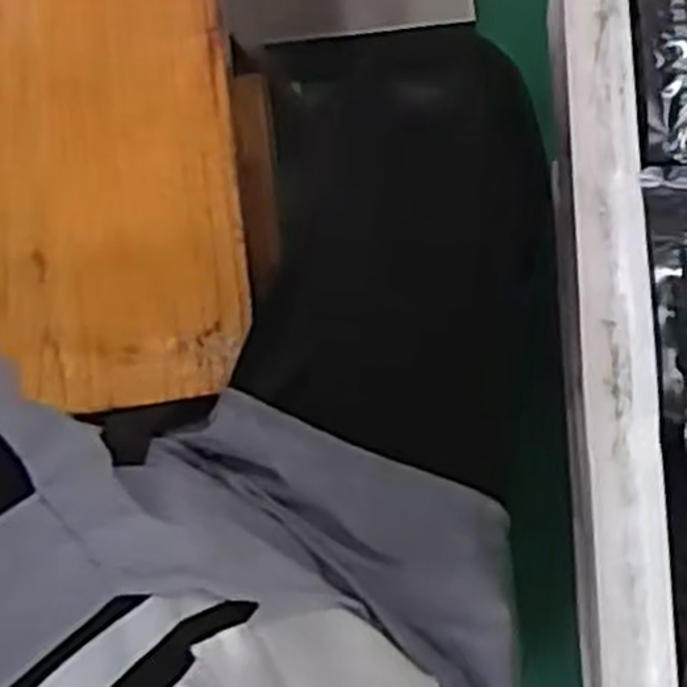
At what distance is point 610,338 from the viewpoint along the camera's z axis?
249mm

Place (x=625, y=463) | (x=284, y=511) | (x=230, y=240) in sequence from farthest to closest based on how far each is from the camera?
(x=230, y=240) → (x=284, y=511) → (x=625, y=463)

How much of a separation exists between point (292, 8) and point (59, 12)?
294mm

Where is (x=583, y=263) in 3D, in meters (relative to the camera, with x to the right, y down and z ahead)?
(0.062, -0.021, 0.253)

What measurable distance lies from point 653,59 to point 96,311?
13.68 inches

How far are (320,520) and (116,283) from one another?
198 mm

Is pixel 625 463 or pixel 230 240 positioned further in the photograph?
pixel 230 240

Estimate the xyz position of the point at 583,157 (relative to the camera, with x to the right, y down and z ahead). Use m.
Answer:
(0.064, -0.049, 0.257)

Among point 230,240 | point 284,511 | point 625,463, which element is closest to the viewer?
point 625,463

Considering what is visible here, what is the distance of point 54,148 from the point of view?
2.079 ft

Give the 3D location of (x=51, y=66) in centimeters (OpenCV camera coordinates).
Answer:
(-17.6, -17.2, 64.0)

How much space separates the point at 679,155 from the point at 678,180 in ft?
0.041

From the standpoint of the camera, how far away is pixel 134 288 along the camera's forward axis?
0.606m

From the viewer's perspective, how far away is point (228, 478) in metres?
0.536

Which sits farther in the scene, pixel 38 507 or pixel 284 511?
pixel 284 511

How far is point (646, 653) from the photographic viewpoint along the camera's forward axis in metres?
0.238

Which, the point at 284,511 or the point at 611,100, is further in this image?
the point at 284,511

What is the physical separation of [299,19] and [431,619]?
1.887ft

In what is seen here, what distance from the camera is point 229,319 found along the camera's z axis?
0.601 metres

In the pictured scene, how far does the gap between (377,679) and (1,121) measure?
41.6cm

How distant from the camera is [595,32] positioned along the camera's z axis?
0.858ft

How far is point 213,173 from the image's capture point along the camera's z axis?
609 millimetres

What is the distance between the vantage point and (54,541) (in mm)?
261
